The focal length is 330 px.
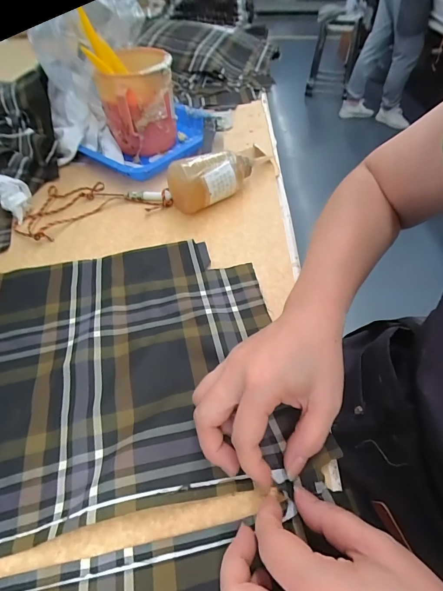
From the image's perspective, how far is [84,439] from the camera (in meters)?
0.26

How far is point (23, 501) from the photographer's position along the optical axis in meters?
0.24

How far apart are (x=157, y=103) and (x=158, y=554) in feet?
1.76

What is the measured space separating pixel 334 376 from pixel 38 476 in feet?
0.75

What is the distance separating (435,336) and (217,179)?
302 millimetres

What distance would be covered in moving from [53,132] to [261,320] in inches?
18.17

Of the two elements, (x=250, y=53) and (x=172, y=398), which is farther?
(x=250, y=53)

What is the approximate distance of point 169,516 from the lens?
8.97 inches

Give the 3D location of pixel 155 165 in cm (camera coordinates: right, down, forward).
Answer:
(-9.8, -19.1, 49.1)

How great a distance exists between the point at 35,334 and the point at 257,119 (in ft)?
1.80

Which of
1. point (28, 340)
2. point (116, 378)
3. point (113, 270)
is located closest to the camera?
point (116, 378)

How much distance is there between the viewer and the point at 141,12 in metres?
0.47

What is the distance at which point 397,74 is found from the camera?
2084 millimetres

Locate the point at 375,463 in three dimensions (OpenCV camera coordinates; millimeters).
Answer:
(139, 151, 298)

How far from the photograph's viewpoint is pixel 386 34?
2064 mm

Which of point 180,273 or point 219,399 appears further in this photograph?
point 180,273

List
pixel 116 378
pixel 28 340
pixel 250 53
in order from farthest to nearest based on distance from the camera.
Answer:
1. pixel 250 53
2. pixel 28 340
3. pixel 116 378

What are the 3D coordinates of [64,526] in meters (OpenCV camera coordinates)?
(-0.104, 0.152, 0.219)

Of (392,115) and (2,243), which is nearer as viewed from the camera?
(2,243)

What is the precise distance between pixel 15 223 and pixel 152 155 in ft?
0.77

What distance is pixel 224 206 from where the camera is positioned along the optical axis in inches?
18.14

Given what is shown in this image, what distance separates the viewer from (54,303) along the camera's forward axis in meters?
0.35

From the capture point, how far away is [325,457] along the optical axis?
236 mm
